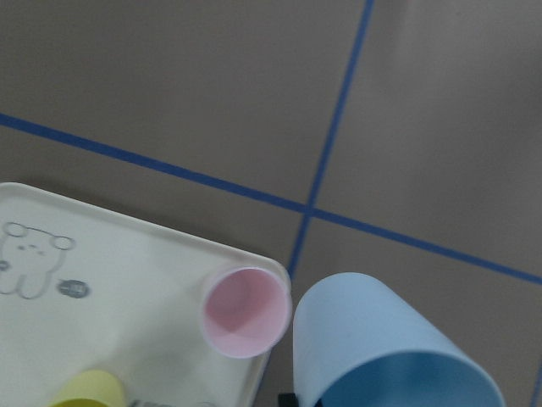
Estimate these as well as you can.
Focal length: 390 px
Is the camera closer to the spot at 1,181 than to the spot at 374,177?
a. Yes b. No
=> a
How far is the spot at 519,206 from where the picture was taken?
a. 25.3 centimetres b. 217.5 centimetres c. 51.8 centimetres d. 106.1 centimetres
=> c
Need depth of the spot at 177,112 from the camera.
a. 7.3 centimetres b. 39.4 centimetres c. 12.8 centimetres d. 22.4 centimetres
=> b
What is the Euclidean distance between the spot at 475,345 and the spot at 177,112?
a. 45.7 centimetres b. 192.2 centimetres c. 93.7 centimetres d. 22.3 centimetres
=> a
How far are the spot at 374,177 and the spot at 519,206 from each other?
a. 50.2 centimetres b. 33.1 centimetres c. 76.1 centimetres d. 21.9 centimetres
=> d
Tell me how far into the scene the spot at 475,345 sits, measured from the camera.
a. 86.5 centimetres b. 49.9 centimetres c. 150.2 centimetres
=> b
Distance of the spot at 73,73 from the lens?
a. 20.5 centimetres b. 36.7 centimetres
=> b
